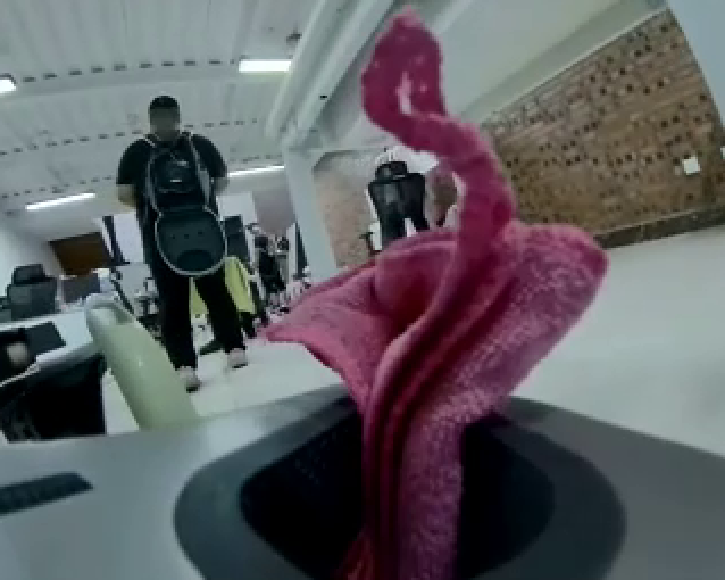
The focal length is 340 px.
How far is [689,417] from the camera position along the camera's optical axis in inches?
16.06

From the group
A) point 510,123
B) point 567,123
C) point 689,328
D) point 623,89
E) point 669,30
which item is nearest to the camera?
point 689,328

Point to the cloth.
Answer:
[428, 312]

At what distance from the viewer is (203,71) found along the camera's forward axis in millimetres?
3068

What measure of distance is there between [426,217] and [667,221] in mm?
1812

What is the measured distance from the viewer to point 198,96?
3.646 m

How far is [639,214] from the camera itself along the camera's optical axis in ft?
5.732

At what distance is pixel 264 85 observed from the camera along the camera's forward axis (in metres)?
3.763

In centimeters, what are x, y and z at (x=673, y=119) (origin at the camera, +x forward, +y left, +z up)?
(134.9, -181.6, 91.1)

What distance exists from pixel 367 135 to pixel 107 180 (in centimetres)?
632.5

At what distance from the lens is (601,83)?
163.7 cm

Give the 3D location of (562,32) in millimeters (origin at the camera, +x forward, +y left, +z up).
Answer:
(491, -401, 504)

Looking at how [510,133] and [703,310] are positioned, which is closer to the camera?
[703,310]

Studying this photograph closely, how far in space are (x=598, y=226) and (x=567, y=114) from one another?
0.836 metres

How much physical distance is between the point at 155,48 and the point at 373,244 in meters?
2.886

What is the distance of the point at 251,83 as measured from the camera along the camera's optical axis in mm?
3652

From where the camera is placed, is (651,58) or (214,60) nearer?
(651,58)

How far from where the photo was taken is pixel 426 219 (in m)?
2.782
